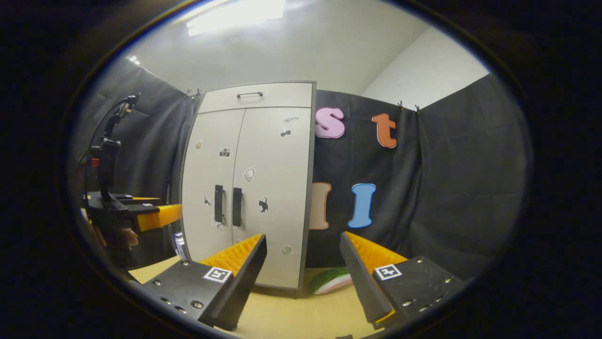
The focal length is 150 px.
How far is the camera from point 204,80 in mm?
1581

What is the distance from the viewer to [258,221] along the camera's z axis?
47.2 centimetres

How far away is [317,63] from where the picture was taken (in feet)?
4.90

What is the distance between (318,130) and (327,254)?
0.88 meters

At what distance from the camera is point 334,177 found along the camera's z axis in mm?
845

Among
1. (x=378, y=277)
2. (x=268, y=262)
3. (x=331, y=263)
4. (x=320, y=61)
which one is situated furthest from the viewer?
(x=320, y=61)

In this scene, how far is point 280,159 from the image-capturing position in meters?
0.49

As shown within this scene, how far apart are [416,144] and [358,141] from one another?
48.1cm

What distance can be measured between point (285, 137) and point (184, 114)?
3.210ft

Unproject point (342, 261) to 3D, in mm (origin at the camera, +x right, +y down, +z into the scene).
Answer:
(272, 668, 828)

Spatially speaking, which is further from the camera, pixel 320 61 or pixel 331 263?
pixel 320 61

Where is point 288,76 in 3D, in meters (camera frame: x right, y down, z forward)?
(-0.192, -1.599, 1.794)

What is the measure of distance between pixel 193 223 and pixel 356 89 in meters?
2.70

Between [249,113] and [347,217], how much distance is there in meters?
0.80

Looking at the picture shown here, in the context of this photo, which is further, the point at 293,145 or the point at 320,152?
the point at 320,152

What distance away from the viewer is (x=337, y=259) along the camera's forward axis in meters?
0.83

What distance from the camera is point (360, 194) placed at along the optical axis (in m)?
0.84

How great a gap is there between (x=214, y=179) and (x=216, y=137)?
0.18 metres

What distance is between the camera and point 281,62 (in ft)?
4.89

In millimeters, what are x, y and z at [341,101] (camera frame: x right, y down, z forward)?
(265, -541, 885)

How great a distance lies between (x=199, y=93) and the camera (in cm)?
87.9

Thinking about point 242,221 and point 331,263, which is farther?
point 331,263

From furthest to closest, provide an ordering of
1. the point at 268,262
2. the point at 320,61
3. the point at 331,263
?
the point at 320,61 → the point at 331,263 → the point at 268,262
